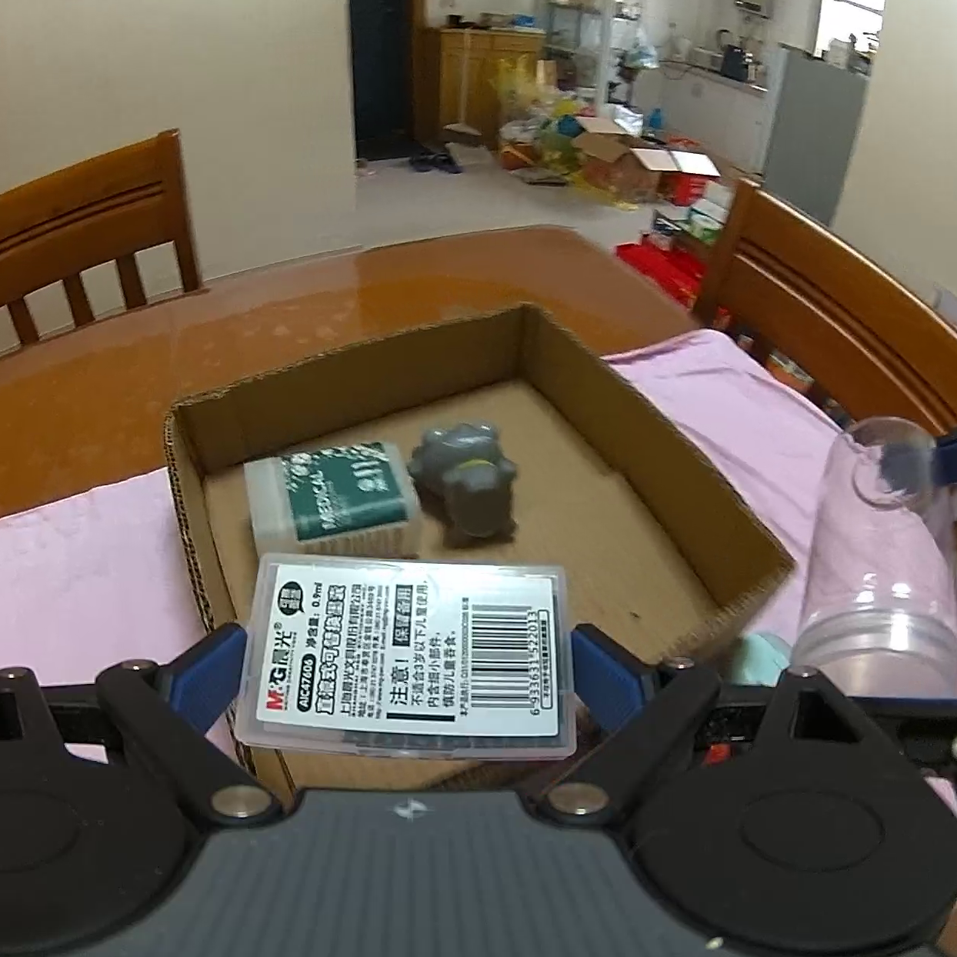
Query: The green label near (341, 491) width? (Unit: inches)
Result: Looks like 2.1 in.
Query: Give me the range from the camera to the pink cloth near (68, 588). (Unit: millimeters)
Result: 303 mm or so.
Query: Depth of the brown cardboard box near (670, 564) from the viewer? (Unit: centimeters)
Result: I'd say 29.7 cm.
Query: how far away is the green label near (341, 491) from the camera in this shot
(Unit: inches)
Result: 11.1 in, roughly.
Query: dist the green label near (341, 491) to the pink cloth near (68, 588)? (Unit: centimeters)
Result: Just about 18.5 cm.
